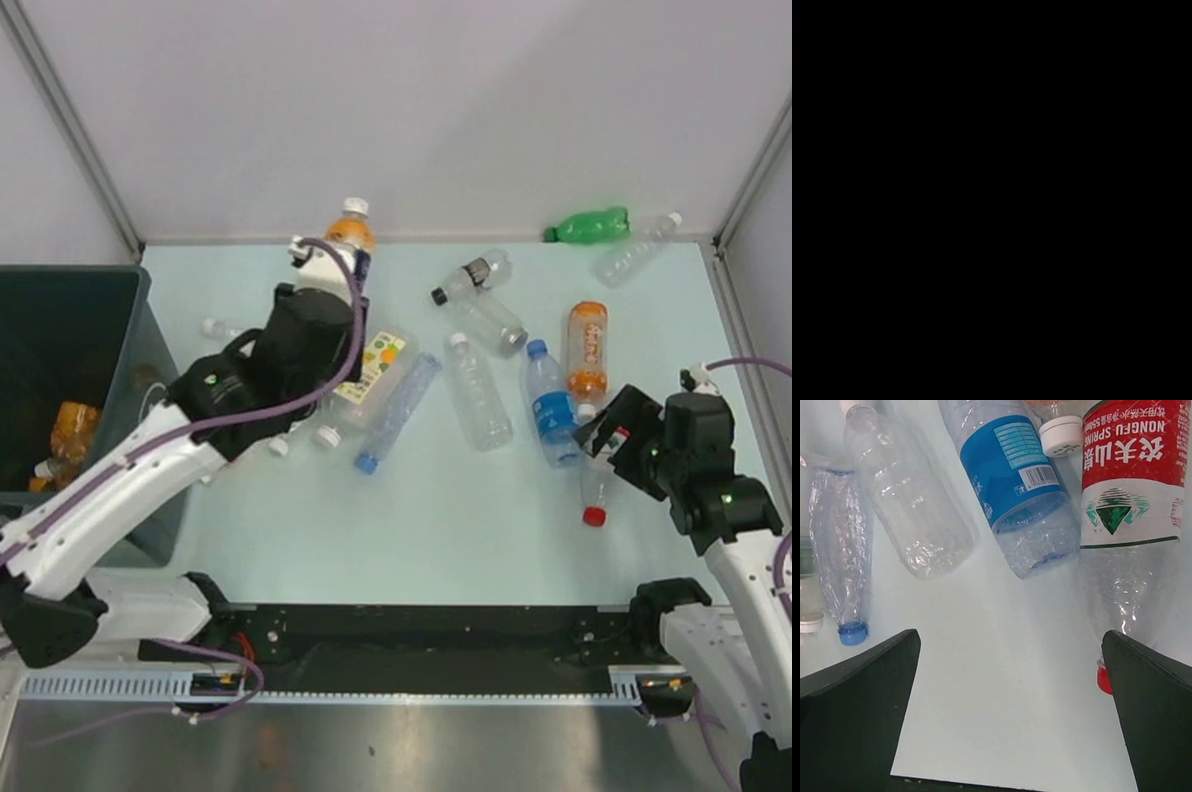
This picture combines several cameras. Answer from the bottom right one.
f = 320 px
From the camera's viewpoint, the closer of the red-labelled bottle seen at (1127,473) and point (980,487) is the red-labelled bottle seen at (1127,473).
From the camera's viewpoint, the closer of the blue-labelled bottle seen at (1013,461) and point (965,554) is the blue-labelled bottle seen at (1013,461).
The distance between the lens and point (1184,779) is 7.7 cm.
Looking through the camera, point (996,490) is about 22.6 cm away.
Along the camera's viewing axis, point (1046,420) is 21.9 cm out.
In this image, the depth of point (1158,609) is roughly 19.4 cm.
